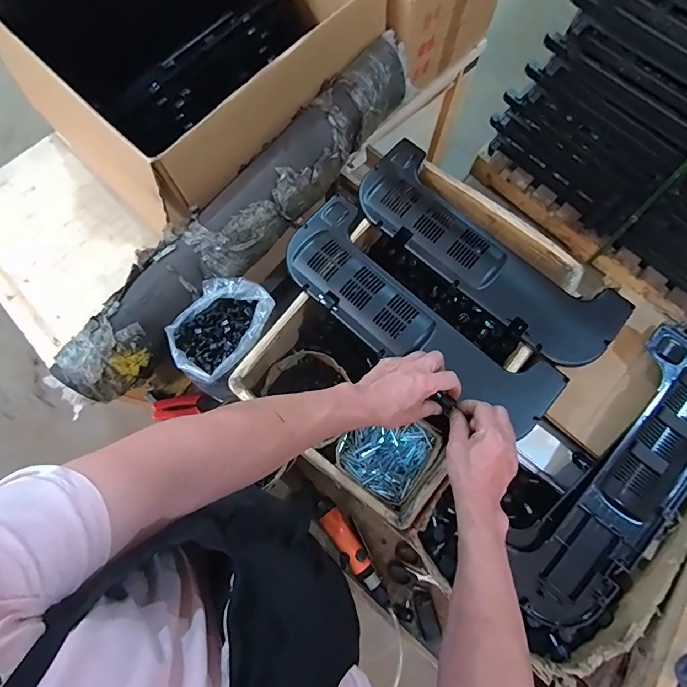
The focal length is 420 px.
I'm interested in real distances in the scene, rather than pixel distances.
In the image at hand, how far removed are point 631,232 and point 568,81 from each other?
0.77m

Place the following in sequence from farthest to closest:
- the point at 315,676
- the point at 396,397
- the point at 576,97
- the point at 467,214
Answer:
the point at 576,97 → the point at 467,214 → the point at 396,397 → the point at 315,676

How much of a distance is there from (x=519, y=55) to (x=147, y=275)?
1.92 m

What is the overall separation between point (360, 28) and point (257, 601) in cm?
89.6

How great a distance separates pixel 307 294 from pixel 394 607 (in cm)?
57.6

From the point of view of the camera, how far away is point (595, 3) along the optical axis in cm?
105.1

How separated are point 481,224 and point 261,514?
60.4 cm

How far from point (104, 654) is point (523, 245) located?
75.7 centimetres

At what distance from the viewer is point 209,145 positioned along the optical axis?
685 millimetres

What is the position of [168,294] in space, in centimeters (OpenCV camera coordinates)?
(-28.8, -8.1, 69.1)

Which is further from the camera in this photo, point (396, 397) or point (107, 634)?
point (396, 397)

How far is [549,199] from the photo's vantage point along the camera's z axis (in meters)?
1.61

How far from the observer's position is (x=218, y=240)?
705mm

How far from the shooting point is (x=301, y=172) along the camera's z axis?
739mm

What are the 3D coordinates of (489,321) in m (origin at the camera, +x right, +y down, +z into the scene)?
(0.268, -0.041, 0.773)

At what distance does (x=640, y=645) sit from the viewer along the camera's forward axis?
66.3cm

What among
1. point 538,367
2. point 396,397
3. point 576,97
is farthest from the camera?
point 576,97

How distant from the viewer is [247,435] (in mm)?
413

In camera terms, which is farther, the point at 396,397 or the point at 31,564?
the point at 396,397

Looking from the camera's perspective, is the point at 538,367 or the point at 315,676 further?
the point at 538,367

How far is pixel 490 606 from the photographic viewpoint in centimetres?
43.2

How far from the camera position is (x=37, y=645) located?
0.777ft

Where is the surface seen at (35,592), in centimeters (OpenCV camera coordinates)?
(-18.6, 15.1, 25.4)
